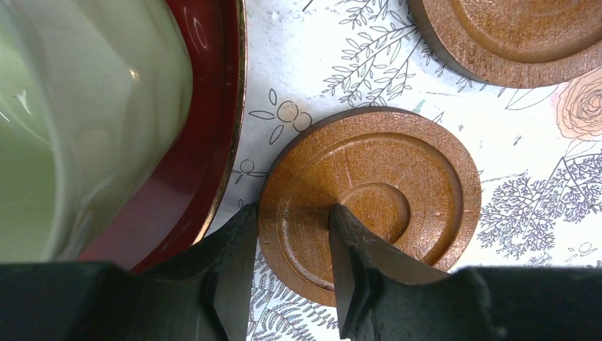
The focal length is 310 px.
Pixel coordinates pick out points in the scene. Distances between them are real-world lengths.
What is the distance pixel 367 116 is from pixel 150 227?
0.367 feet

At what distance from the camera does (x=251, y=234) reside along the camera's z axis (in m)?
0.11

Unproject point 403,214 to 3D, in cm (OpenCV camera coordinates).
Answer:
(5.0, 2.0, 15.1)

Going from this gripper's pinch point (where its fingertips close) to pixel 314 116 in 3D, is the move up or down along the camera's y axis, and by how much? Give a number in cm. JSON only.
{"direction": "up", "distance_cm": 4.4}

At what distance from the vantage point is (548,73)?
123 millimetres

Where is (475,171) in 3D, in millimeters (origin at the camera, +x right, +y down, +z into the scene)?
(81, -1, 143)

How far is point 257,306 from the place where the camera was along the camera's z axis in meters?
0.18

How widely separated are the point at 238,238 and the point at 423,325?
6.5 centimetres

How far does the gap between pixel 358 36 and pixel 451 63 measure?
0.130ft

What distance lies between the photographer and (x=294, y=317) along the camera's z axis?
184 millimetres

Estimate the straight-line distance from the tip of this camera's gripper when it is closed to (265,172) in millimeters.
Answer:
25

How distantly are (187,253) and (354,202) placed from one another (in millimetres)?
85

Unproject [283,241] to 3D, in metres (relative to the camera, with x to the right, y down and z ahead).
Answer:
(-0.009, 0.033, 0.149)

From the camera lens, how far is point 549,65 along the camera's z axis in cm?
12.2

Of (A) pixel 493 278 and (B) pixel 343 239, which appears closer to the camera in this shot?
(A) pixel 493 278

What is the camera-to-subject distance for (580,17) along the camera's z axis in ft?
0.39

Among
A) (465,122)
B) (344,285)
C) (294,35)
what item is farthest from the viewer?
(465,122)

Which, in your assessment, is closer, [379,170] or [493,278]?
[493,278]

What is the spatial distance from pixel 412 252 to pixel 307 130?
0.08 metres

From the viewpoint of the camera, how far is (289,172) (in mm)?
135

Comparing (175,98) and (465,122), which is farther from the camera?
(465,122)

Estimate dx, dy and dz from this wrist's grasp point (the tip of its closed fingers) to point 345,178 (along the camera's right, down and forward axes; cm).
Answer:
(2.2, -1.6, -0.9)

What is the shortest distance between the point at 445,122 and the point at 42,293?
0.15 meters

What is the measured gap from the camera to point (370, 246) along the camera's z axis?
0.09 metres

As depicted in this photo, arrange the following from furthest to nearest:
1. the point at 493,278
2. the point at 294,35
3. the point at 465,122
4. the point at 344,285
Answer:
1. the point at 465,122
2. the point at 294,35
3. the point at 344,285
4. the point at 493,278

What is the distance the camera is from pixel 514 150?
0.15m

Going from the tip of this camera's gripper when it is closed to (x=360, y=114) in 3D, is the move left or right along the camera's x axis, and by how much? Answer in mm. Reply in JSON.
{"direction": "right", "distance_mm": 27}
